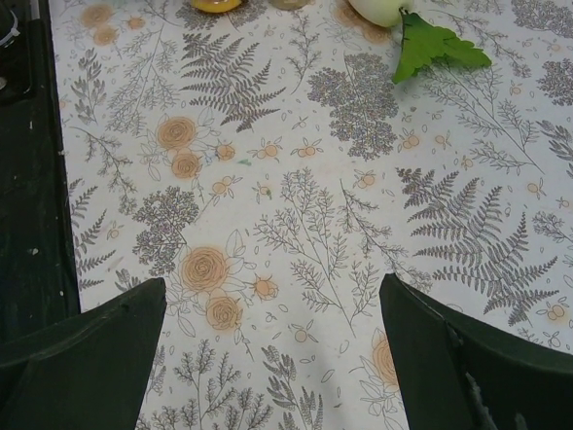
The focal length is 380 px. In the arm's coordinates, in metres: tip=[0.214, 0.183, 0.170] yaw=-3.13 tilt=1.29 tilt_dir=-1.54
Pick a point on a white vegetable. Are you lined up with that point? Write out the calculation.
White vegetable: pixel (380, 18)
Going straight down, the gripper lands at: (289, 346)
Error right in the image ≈ 0.097 m
Error up in the image ≈ 0.321 m
Image right, in the arm's axes = (cos(yaw), sin(yaw)) = (cos(-3.13), sin(-3.13)) = (-1.000, -0.012)
Image up, in the arm's axes = (-sin(yaw), cos(yaw)) = (0.012, -1.000)
Move = error right × image right + error up × image up = 0.097 × (-1.000, -0.012) + 0.321 × (0.012, -1.000) = (-0.093, -0.322) m
Goal = tip + move = (0.214, 0.183) + (-0.093, -0.322) = (0.121, -0.139) m
Length of the move = √((-0.093)² + (-0.322)²) = 0.335 m
Lined up (within 0.02 m)? 0.335 ≥ 0.02, so no
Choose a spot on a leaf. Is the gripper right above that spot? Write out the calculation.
Leaf: pixel (426, 43)
Going straight down, the gripper lands at: (289, 346)
Error right in the image ≈ 0.130 m
Error up in the image ≈ 0.265 m
Image right, in the arm's axes = (cos(yaw), sin(yaw)) = (cos(-3.13), sin(-3.13)) = (-1.000, -0.012)
Image up, in the arm's axes = (-sin(yaw), cos(yaw)) = (0.012, -1.000)
Move = error right × image right + error up × image up = 0.130 × (-1.000, -0.012) + 0.265 × (0.012, -1.000) = (-0.127, -0.267) m
Goal = tip + move = (0.214, 0.183) + (-0.127, -0.267) = (0.087, -0.084) m
Length of the move = √((-0.127)² + (-0.267)²) = 0.296 m
Lined up (within 0.02 m)? 0.296 ≥ 0.02, so no
